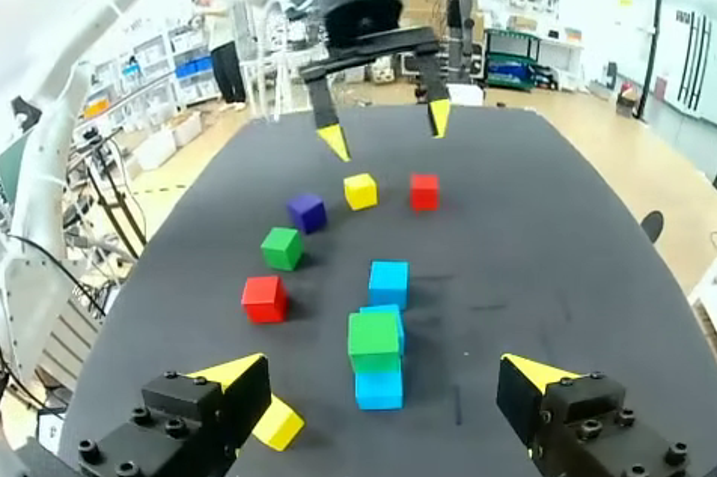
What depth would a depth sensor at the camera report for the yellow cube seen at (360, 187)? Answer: ~0.359 m
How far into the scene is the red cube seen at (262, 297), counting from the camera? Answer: ~0.245 m
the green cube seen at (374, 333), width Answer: ~0.030 m
